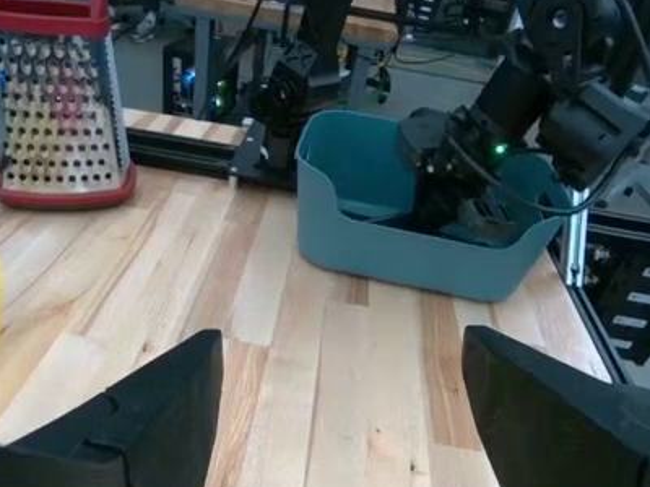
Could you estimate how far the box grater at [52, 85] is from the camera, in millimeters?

527 millimeters

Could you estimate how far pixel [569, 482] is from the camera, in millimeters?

73 millimeters

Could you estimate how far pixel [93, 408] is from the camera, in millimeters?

68 millimeters

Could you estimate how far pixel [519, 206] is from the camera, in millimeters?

556 millimeters

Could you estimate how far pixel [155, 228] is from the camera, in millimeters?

589 millimeters

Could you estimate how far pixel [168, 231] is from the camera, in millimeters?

591 millimeters

